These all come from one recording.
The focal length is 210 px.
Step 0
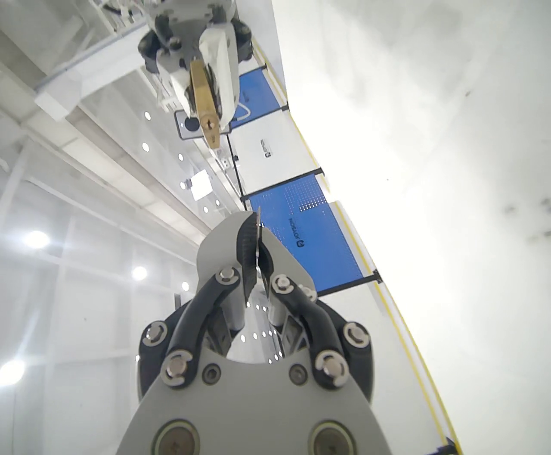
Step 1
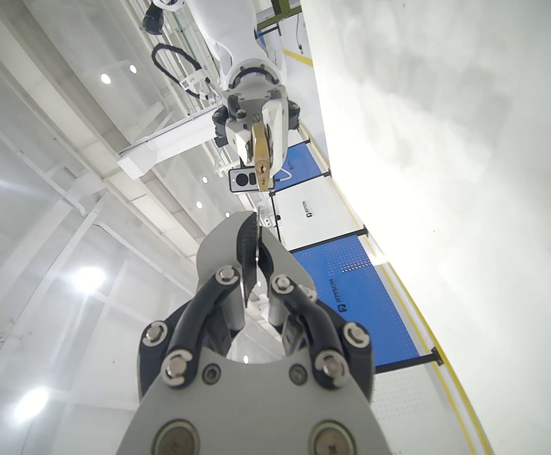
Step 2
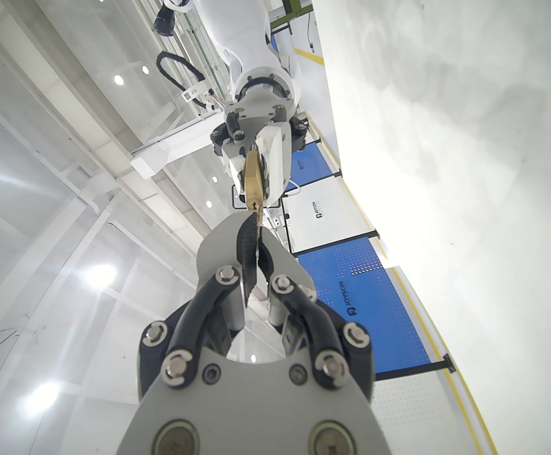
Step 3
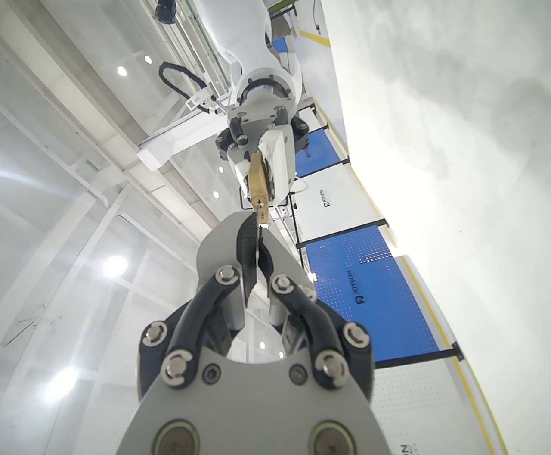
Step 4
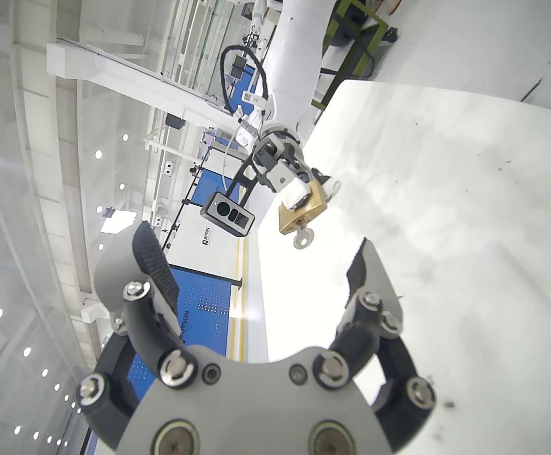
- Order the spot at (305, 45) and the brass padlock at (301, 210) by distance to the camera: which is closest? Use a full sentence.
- Weighing the spot at (305, 45) against the brass padlock at (301, 210) for camera distance, the nearer is the brass padlock at (301, 210).
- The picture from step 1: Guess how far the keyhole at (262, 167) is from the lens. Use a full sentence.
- The keyhole at (262, 167) sits 0.5 ft from the camera.
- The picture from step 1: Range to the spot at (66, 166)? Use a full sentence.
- The camera is separated from the spot at (66, 166) by 8.3 ft.
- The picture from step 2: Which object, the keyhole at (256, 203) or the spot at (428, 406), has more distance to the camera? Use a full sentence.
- Comparing the keyhole at (256, 203) with the spot at (428, 406), the object at greater depth is the spot at (428, 406).
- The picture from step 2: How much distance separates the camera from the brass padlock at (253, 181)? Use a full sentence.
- From the lens, the brass padlock at (253, 181) is about 0.5 ft away.
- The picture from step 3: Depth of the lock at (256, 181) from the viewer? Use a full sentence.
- Looking through the camera, the lock at (256, 181) is about 0.5 ft away.
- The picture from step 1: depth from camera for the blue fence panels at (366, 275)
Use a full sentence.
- The distance from the camera to the blue fence panels at (366, 275) is 7.2 ft.
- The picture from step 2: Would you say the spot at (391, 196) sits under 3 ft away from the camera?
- yes
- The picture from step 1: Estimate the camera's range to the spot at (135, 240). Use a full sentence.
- Along the camera's viewing axis, the spot at (135, 240) is 10.5 ft out.
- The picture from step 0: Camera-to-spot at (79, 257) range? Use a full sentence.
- The spot at (79, 257) sits 10.2 ft from the camera.
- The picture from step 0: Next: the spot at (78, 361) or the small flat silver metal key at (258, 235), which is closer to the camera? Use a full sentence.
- Of the spot at (78, 361) and the small flat silver metal key at (258, 235), nearest the camera position is the small flat silver metal key at (258, 235).
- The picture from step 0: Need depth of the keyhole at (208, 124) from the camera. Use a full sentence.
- The keyhole at (208, 124) lies at roughly 0.4 ft from the camera.
